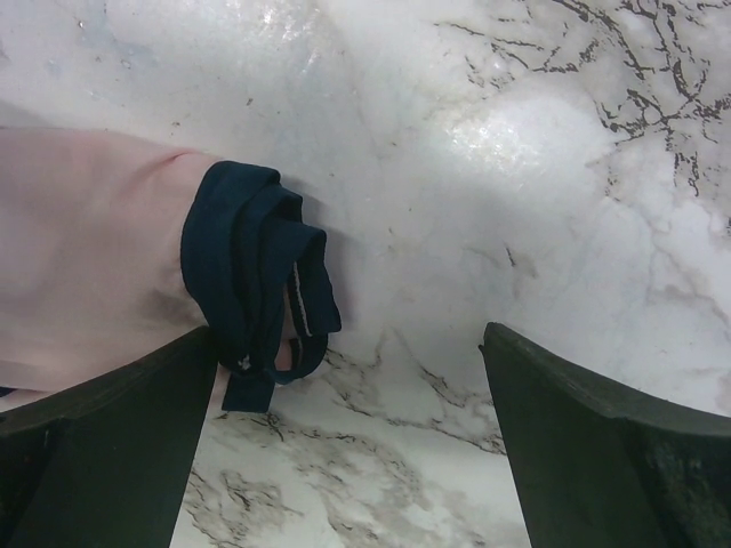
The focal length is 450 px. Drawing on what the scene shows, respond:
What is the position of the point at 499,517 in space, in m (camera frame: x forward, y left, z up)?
(0.176, -0.052, -0.095)

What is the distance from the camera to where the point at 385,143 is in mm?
135

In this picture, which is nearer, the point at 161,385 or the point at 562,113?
the point at 161,385

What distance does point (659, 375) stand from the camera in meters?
0.154

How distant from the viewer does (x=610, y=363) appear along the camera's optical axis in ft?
0.503

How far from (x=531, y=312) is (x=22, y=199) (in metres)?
0.159

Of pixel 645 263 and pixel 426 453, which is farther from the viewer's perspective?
pixel 426 453

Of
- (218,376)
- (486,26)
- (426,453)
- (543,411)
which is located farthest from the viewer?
(426,453)

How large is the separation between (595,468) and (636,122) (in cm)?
10.3

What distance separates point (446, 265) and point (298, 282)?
0.156 ft

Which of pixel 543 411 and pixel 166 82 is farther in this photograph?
pixel 166 82

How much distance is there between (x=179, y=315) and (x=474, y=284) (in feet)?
0.305

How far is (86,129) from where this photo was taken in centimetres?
13.7

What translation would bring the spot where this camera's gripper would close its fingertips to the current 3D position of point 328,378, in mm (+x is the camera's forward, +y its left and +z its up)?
(11, 8, -17)

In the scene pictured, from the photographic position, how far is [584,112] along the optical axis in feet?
0.425

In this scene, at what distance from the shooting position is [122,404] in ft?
0.293

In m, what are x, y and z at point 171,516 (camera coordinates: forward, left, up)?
(0.110, 0.049, -0.060)

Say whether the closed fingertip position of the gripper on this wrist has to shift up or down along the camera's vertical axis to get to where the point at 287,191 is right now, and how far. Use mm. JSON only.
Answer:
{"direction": "up", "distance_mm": 43}

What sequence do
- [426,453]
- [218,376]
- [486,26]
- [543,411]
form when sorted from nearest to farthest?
1. [543,411]
2. [486,26]
3. [218,376]
4. [426,453]

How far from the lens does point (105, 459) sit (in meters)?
0.083

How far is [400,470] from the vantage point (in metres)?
0.171

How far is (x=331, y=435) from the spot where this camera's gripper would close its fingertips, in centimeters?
4.5

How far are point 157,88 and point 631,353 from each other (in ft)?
0.573

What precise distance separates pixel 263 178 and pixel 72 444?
0.078 meters

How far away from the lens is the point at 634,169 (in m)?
0.134

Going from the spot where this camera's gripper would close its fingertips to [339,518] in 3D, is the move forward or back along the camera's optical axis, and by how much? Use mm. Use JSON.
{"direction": "forward", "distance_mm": 31}

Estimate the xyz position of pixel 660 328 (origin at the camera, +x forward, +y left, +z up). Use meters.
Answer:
(0.148, -0.098, -0.017)
